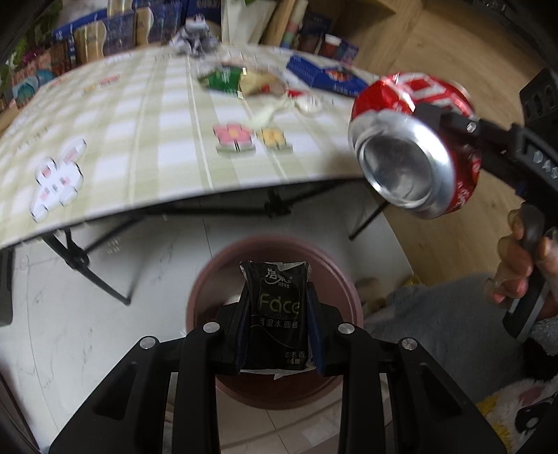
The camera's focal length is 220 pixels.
Prompt: How long would a straight line from the point at [301, 125] to the point at [370, 145] be in mm? No need to be exact.
Response: ~175 millimeters

Prompt: Tell me whether the point at [188, 302] is closer to the camera than the point at [173, 172]. Answer yes or no.
Response: no

Prompt: Report the depth value at the point at [301, 125]. Give it in mm. No need to be exact.
Response: ~241 millimeters

Prompt: Figure out whether the point at [103, 288] or the point at [370, 145] is nearer the camera.
Response: the point at [370, 145]

Prompt: Please identify which of the point at [207, 289] and the point at [373, 128] is nearest the camera.
Response: the point at [373, 128]

Prompt: If you measured straight from the point at [188, 302] to the point at [173, 172] with a ruler, what would you get in mm? No need to be exact.
Response: ~172 millimeters

